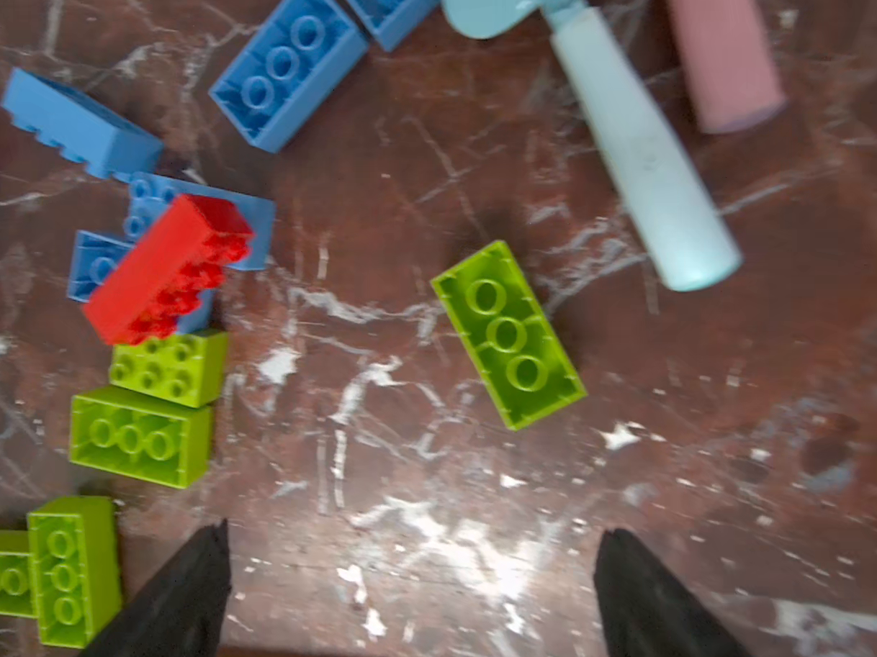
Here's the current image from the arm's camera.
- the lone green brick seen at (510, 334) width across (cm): 3.3
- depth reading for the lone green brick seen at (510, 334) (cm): 19.4
